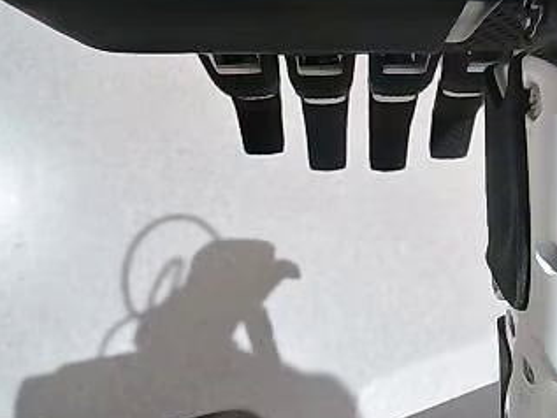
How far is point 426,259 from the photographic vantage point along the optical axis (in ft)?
2.160

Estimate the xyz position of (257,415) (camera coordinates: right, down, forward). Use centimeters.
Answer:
(-2.0, 21.1, 59.5)

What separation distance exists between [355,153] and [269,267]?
17.4 centimetres

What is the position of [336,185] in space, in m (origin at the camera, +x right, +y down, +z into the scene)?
(0.070, -0.028, 0.673)

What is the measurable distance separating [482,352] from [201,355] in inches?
12.34

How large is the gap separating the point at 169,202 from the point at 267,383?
0.724 feet

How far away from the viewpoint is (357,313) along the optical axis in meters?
0.634

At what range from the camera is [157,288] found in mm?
618

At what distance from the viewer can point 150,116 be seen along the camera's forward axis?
26.37 inches

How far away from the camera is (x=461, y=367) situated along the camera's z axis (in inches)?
24.73

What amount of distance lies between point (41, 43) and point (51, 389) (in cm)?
37.1

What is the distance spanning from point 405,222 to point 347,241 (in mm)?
76

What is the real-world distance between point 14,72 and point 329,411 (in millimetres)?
496

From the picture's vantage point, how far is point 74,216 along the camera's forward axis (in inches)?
24.72

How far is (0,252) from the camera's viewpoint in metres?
0.609

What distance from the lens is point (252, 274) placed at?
2.082ft

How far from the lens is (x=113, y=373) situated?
1.938 ft

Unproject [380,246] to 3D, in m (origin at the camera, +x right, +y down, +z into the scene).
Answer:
(0.120, 0.044, 0.658)
